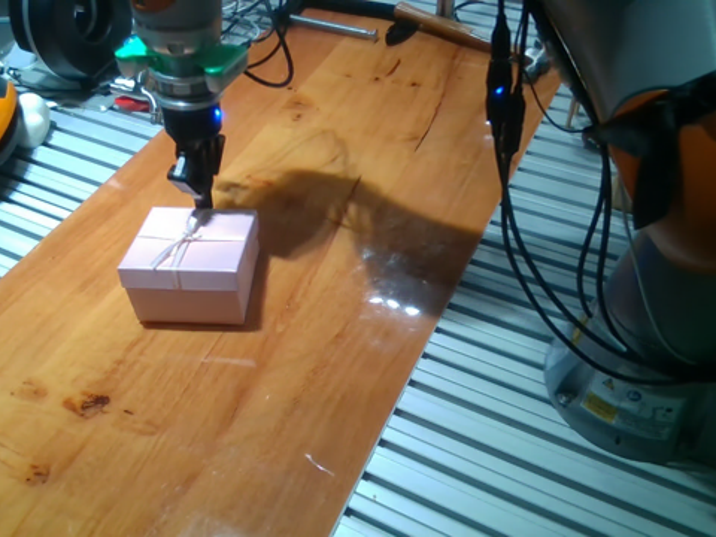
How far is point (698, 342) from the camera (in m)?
0.650
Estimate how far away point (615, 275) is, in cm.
69.9
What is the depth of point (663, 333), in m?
0.658
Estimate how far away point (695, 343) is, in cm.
65.1
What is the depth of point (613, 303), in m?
0.692
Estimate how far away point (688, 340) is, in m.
0.651
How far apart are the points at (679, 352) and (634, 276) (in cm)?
8.3
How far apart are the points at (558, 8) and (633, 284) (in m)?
0.290
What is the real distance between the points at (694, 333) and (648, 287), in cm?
5.9
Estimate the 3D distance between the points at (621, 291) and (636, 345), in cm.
5.5
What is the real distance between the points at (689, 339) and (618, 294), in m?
0.077
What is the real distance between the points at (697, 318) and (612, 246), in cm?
11.6
